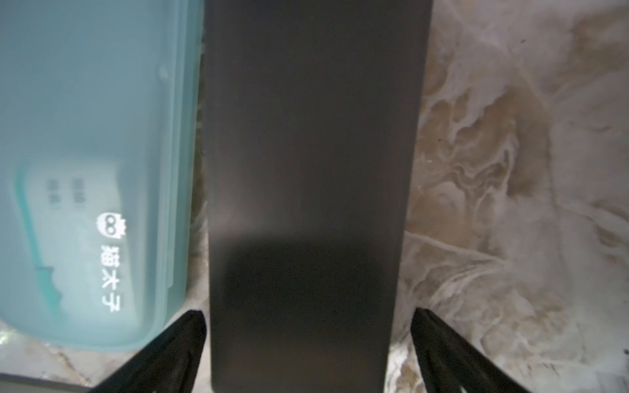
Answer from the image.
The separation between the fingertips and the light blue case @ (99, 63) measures 12 cm.
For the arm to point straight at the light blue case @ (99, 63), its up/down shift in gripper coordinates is 9 cm up.
